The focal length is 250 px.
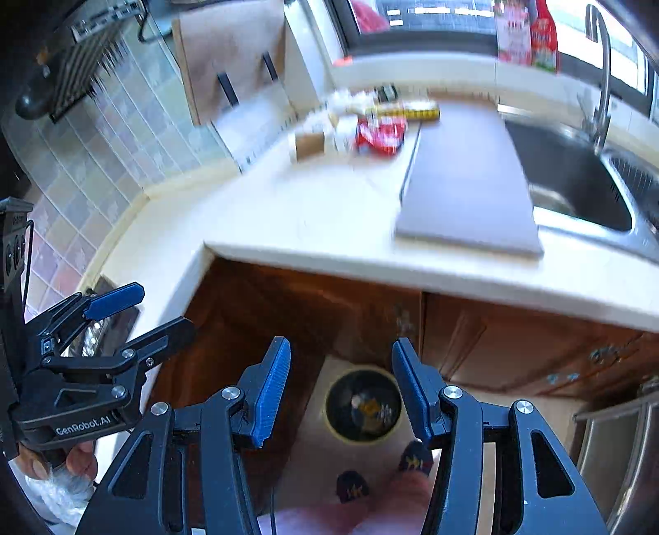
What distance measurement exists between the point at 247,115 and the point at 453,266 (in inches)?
21.55

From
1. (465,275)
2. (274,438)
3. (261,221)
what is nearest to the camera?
(465,275)

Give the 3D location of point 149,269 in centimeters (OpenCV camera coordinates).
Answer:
(-38.8, -1.9, 41.9)

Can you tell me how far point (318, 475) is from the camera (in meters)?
0.77

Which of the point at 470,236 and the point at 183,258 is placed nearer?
the point at 470,236

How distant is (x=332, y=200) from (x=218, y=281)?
0.915 ft

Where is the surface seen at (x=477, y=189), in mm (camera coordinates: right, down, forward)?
(183, -116, 282)

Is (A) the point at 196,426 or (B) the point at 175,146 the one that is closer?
(A) the point at 196,426

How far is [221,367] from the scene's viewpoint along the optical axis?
52.1 cm

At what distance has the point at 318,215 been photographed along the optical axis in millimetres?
342

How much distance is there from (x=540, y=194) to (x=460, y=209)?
49.1cm

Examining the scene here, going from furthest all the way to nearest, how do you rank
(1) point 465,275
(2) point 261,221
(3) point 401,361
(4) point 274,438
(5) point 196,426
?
(4) point 274,438 → (2) point 261,221 → (1) point 465,275 → (3) point 401,361 → (5) point 196,426

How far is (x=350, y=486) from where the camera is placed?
0.68 meters

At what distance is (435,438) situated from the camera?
0.07 metres

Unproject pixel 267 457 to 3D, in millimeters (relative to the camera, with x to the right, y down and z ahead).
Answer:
(-249, 636, 715)

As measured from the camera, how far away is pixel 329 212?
339 millimetres

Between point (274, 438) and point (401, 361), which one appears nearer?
point (401, 361)

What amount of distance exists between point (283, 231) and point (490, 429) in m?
0.33

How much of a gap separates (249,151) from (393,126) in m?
0.32

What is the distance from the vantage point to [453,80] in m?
0.46

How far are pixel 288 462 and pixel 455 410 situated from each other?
1.05 metres

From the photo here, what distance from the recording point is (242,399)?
7.6 centimetres

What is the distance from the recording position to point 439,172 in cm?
31.5
